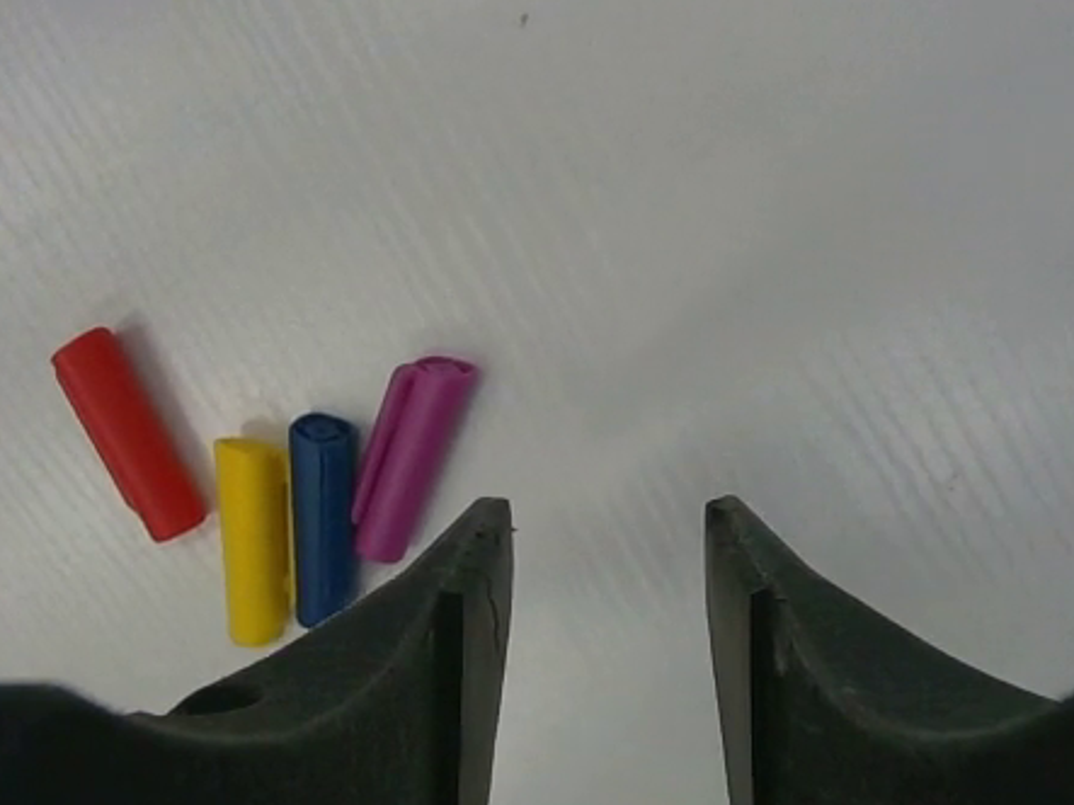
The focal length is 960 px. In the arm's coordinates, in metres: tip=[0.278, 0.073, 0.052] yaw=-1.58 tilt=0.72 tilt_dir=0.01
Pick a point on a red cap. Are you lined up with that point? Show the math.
Red cap: at (100, 381)
Going straight down, the gripper lands at: (614, 461)
Error right in the image ≈ -0.095 m
Error up in the image ≈ 0.018 m
Image right, in the arm's axes = (cos(yaw), sin(yaw)) = (cos(-1.58), sin(-1.58)) = (-0.009, -1.000)
Image up, in the arm's axes = (-sin(yaw), cos(yaw)) = (1.000, -0.009)
Move = error right × image right + error up × image up = -0.095 × (-0.009, -1.000) + 0.018 × (1.000, -0.009) = (0.019, 0.095) m
Goal = tip + move = (0.278, 0.073) + (0.019, 0.095) = (0.297, 0.168) m
Length of the move = √(0.019² + 0.095²) = 0.097 m
Lined up (within 0.02 m)? 0.097 ≥ 0.02, so no
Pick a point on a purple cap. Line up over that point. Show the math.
Purple cap: at (413, 430)
Going straight down, the gripper lands at: (614, 461)
Error right in the image ≈ -0.037 m
Error up in the image ≈ 0.008 m
Image right, in the arm's axes = (cos(yaw), sin(yaw)) = (cos(-1.58), sin(-1.58)) = (-0.009, -1.000)
Image up, in the arm's axes = (-sin(yaw), cos(yaw)) = (1.000, -0.009)
Move = error right × image right + error up × image up = -0.037 × (-0.009, -1.000) + 0.008 × (1.000, -0.009) = (0.008, 0.037) m
Goal = tip + move = (0.278, 0.073) + (0.008, 0.037) = (0.286, 0.110) m
Length of the move = √(0.008² + 0.037²) = 0.038 m
Lined up already (within 0.02 m)? 0.038 ≥ 0.02, so no
